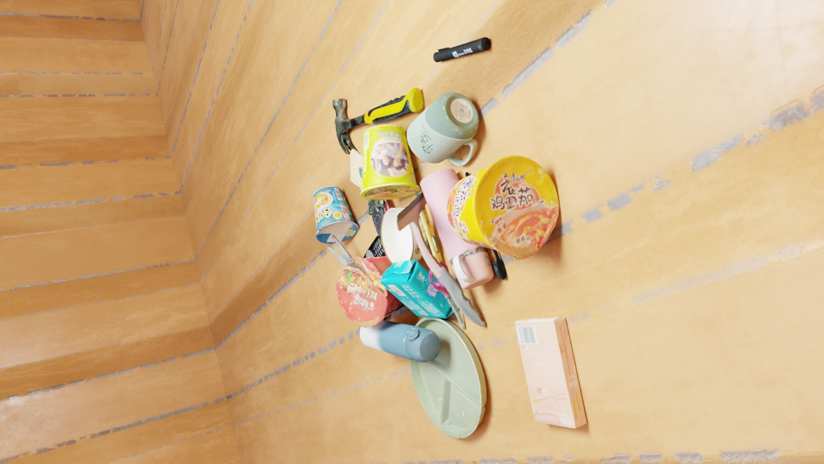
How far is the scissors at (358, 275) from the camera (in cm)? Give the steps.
Opposite edges: (333, 235), (356, 323)
Real size parallel to the image plane ~ 20.1 cm
Size in pixels = sqrt((356 - 333)**2 + (323 - 235)**2) = 91 px
Focal length ~ 590 px
Depth = focal length * real size / size in pixels = 590 * 20.1 / 91 = 130.3 cm
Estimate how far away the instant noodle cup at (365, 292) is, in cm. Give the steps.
Opposite edges: (368, 257), (368, 327)
Real size parallel to the image plane ~ 13.7 cm
Size in pixels = 327 - 257 = 70 px
Depth = focal length * real size / size in pixels = 590 * 13.7 / 70 = 115.5 cm
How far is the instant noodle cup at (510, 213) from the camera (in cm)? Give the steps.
Opposite edges: (447, 207), (560, 207)
Real size parallel to the image plane ~ 16.2 cm
Size in pixels = 560 - 447 = 113 px
Depth = focal length * real size / size in pixels = 590 * 16.2 / 113 = 84.6 cm
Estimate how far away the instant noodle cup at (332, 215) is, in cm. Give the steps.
Opposite edges: (333, 185), (333, 243)
Real size parallel to the image plane ~ 13.4 cm
Size in pixels = 243 - 185 = 58 px
Depth = focal length * real size / size in pixels = 590 * 13.4 / 58 = 136.3 cm
